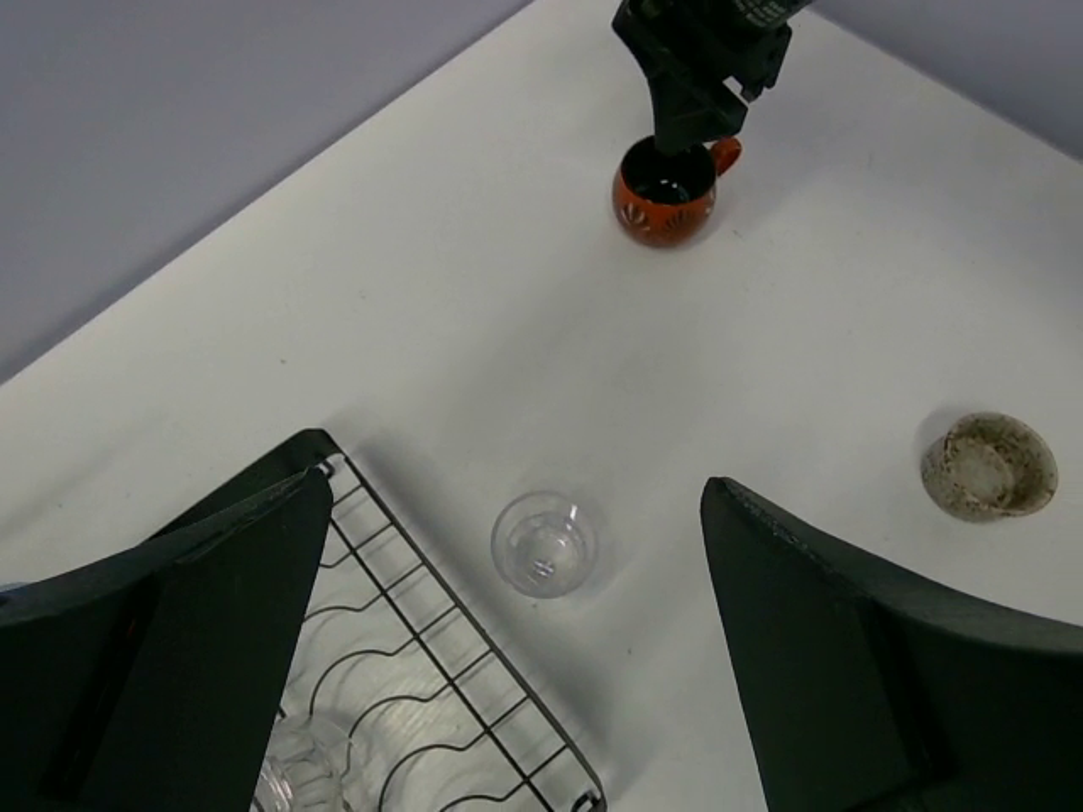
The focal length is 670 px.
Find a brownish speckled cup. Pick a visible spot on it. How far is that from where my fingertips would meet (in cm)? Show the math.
Where the fingertips would meet: at (512, 489), depth ≈ 14.9 cm
Brownish speckled cup: at (990, 469), depth ≈ 46.6 cm
Ahead = object depth - fingertip depth = 46.6 - 14.9 = 31.7 cm
Right of the fingertips ≈ 32.7 cm
Down from the fingertips ≈ 2.4 cm
Distance = √(ahead² + right² + down²) = √(31.7² + 32.7² + 2.4²) = 45.6 cm
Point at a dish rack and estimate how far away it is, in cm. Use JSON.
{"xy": [396, 663], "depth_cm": 42.9}
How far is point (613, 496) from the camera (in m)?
0.471
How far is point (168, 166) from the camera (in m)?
0.504
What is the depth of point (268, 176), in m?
0.580
